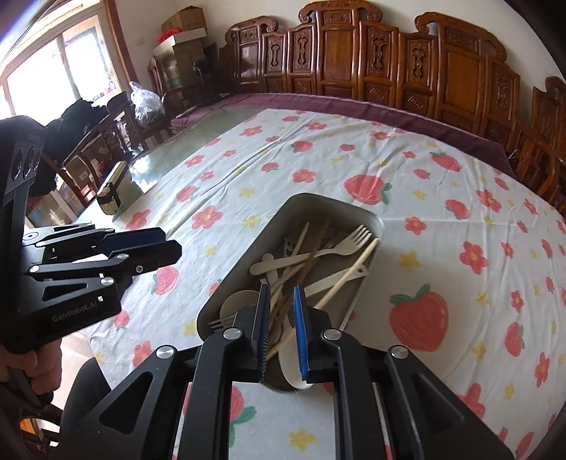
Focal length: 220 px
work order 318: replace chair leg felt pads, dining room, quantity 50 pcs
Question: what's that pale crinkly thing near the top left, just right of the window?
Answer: it's a clear plastic bag.

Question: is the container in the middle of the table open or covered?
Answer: it's open, with no lid on it.

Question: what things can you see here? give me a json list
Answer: ["tray", "forks", "spoons", "chopsticks", "tablecloth", "wooden chairs", "cardboard box", "plastic bag", "window", "black gripper", "hand"]

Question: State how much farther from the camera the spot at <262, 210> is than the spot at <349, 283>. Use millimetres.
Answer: ~102 mm.

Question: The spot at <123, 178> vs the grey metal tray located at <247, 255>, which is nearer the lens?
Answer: The grey metal tray located at <247, 255>.

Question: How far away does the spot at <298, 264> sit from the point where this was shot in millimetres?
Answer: ~249 mm.

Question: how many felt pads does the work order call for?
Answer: 50 pcs

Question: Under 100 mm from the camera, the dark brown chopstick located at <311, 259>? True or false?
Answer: False.

